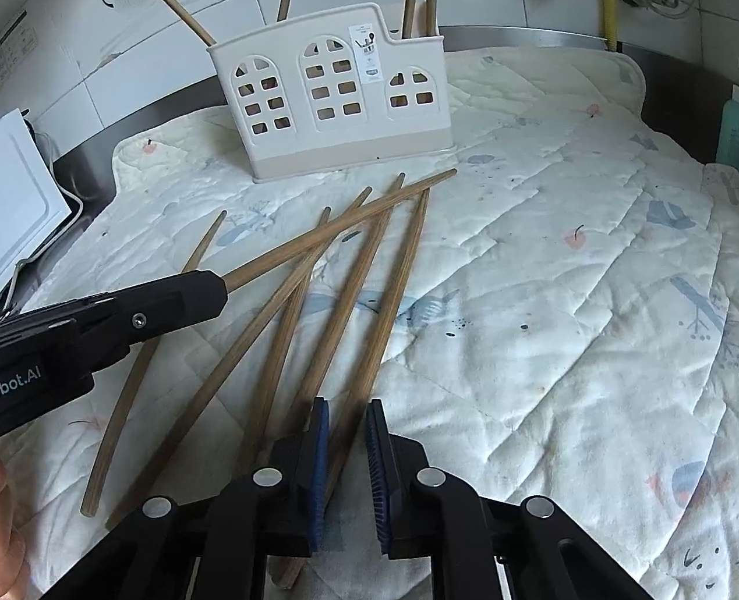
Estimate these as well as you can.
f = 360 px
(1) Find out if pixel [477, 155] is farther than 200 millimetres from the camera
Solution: yes
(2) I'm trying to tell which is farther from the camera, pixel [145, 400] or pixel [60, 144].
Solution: pixel [60, 144]
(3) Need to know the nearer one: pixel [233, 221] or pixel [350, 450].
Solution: pixel [350, 450]
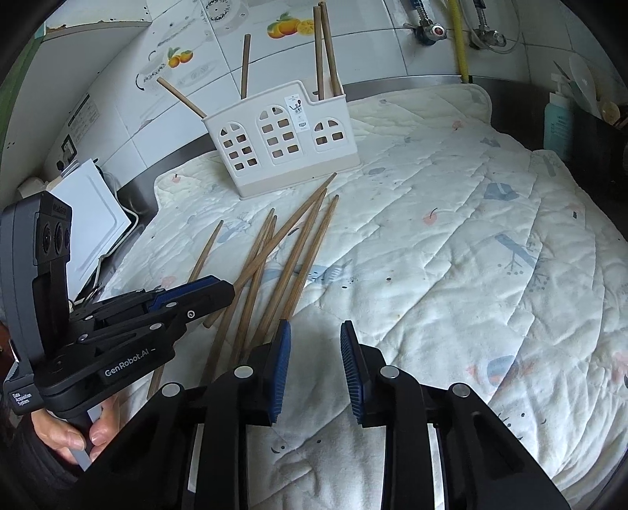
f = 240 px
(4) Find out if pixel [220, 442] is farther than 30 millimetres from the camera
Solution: yes
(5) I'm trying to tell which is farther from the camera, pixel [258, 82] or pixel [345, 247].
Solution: pixel [258, 82]
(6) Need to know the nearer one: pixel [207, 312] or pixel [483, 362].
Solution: pixel [483, 362]
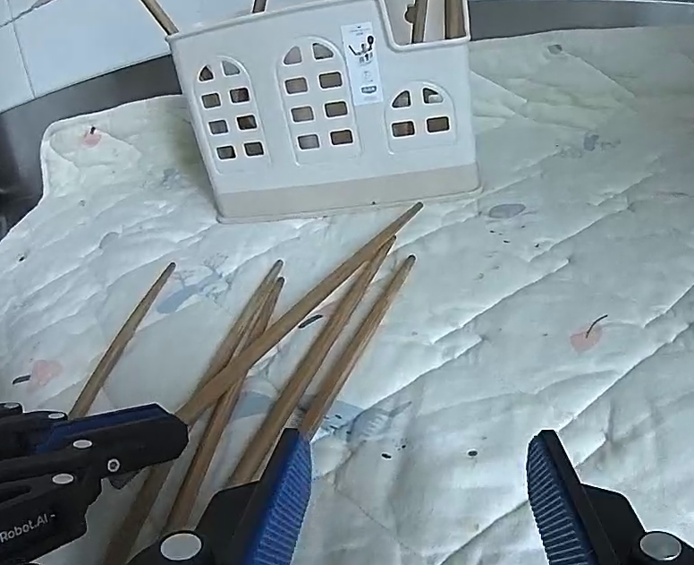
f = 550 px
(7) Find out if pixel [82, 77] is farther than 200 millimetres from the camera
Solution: yes
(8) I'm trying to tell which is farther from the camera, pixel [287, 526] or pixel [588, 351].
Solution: pixel [588, 351]
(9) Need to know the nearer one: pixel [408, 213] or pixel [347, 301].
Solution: pixel [347, 301]
